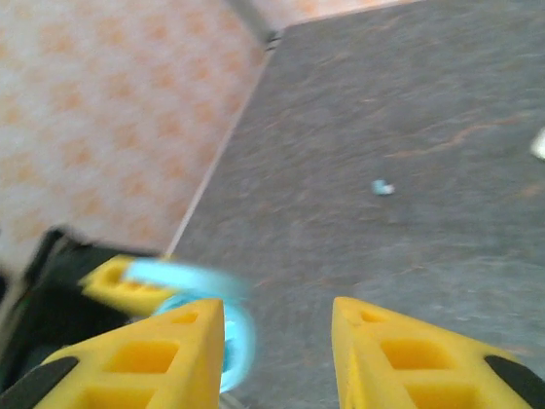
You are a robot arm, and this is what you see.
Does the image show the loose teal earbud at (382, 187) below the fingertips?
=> No.
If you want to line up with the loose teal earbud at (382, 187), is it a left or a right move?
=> To bring the tool in line with the loose teal earbud at (382, 187), nudge it right.
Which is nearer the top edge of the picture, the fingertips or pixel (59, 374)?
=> The fingertips are closer to the top edge than pixel (59, 374).
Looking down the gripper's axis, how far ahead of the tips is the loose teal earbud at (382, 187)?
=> The forward distance from the fingertips along the gripper's axis to the loose teal earbud at (382, 187) is 38.9 cm.
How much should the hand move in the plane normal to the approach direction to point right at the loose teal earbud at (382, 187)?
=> Aligning the claw with the loose teal earbud at (382, 187) in the gripper frame takes 14.3 cm right and 17.3 cm down.
